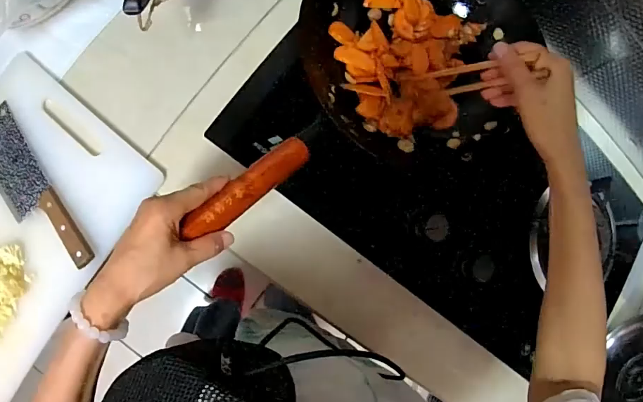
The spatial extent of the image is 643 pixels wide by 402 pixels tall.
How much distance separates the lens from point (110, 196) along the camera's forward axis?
527 millimetres

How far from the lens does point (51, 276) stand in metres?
0.50

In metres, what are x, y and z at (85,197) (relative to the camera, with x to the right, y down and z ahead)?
(-0.317, -0.006, 0.519)

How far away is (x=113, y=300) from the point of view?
313 millimetres

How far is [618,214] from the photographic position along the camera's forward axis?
662 mm

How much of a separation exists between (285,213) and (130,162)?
0.22 m

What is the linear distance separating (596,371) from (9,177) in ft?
2.46

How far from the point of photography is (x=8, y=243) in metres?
0.50

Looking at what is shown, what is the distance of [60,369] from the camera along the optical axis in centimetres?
28.6

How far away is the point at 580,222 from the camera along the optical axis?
1.051 feet

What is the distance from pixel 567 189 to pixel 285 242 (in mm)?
358

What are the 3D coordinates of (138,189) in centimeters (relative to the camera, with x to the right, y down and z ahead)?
(-24.3, -1.6, 53.9)

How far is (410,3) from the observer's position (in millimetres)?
537

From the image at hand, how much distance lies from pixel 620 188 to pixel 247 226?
67.3cm

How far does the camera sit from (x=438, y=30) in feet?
1.77

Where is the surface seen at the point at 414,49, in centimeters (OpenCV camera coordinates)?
(12.5, -20.0, 53.9)
